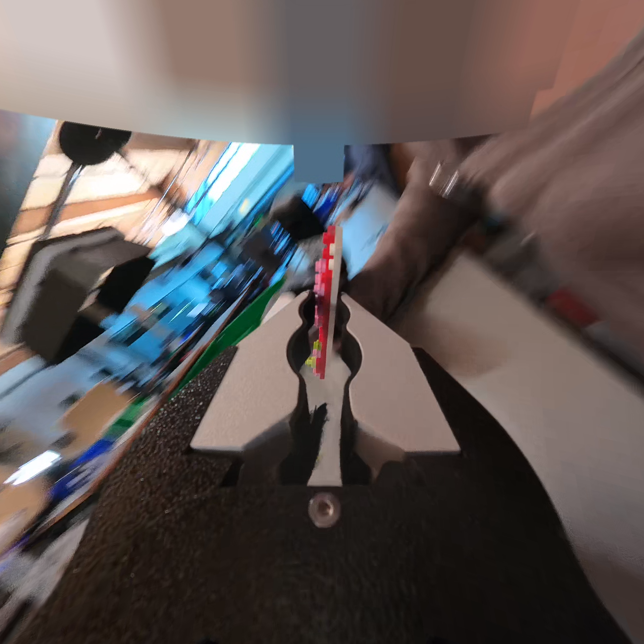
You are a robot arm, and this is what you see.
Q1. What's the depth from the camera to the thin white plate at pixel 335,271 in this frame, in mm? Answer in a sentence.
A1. The camera sees the thin white plate at pixel 335,271 at a depth of 122 mm.

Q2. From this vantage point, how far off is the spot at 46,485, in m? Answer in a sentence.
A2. The z-distance from the camera to the spot at 46,485 is 0.442 m.

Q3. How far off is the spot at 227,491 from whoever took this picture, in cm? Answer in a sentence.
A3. The spot at 227,491 has a depth from the camera of 5.2 cm.

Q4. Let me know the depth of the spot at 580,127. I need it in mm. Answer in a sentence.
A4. The camera is separated from the spot at 580,127 by 127 mm.

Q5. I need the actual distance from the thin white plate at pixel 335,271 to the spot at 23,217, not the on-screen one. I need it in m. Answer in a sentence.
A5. Measured point to point, the thin white plate at pixel 335,271 and the spot at 23,217 are 5.249 m apart.

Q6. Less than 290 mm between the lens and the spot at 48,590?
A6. No.

